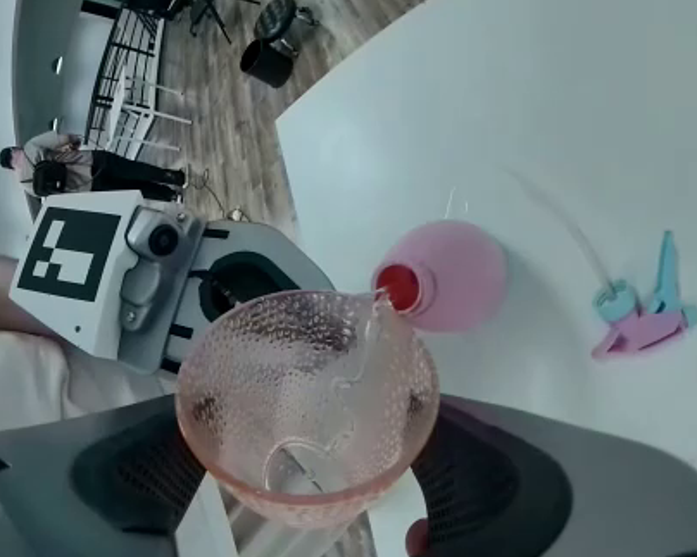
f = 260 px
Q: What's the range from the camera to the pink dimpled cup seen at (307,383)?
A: ~3.9 inches
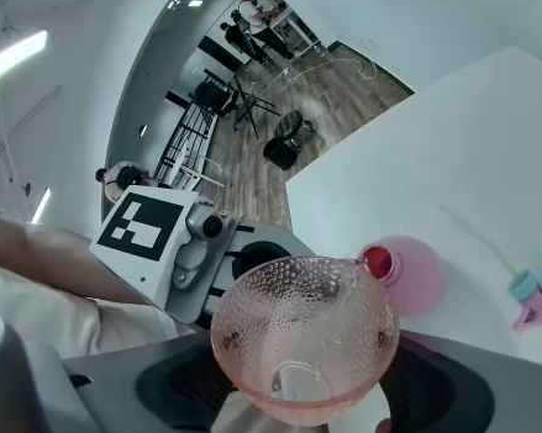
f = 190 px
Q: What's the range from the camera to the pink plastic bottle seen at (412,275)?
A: ~3.8 inches
